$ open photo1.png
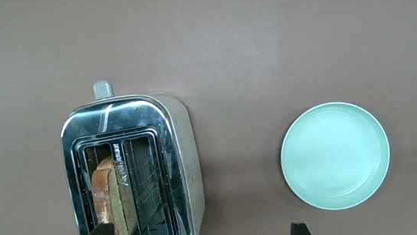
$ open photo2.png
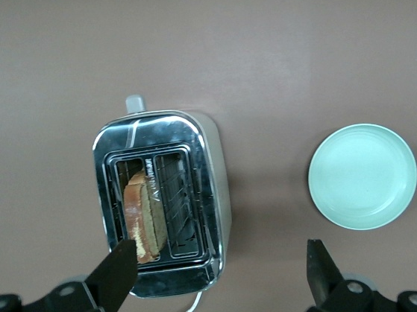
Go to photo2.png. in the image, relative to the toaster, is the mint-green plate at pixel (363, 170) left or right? right
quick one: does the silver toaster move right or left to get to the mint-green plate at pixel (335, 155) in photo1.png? right
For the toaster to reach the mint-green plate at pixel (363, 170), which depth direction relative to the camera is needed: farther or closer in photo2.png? farther
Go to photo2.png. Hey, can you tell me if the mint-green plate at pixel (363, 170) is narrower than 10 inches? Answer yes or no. yes
